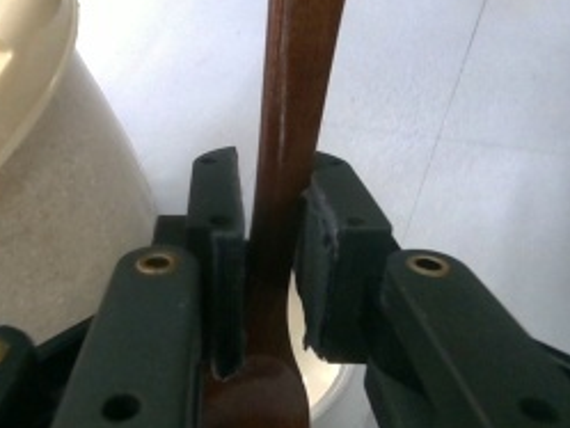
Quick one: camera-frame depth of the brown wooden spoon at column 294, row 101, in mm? 90
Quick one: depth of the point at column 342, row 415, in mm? 199
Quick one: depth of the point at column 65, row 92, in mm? 178
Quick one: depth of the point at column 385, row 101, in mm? 305
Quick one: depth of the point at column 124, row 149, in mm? 229
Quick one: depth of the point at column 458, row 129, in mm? 281
